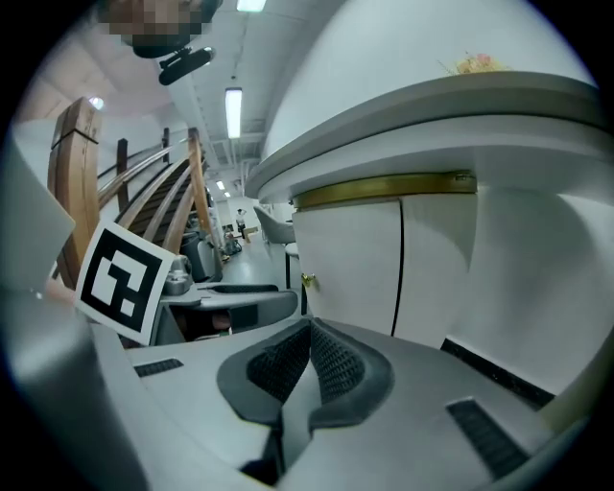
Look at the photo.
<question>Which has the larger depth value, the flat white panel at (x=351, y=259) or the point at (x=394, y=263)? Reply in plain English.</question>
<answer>Ranking the flat white panel at (x=351, y=259) and the point at (x=394, y=263) by depth, the farther comes out as the flat white panel at (x=351, y=259).</answer>
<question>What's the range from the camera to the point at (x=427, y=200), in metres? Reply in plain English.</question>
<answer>The z-distance from the camera to the point at (x=427, y=200) is 0.127 m.</answer>
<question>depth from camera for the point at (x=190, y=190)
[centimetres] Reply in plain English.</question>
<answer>The camera sees the point at (x=190, y=190) at a depth of 173.6 cm.</answer>
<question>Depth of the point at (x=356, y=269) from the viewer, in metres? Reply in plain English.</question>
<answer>From the viewpoint of this photo, the point at (x=356, y=269) is 0.196 m away.</answer>
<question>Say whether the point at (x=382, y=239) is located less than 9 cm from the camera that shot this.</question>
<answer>no</answer>
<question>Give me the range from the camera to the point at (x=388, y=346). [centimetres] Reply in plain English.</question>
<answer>The point at (x=388, y=346) lies at roughly 6.2 cm from the camera.</answer>
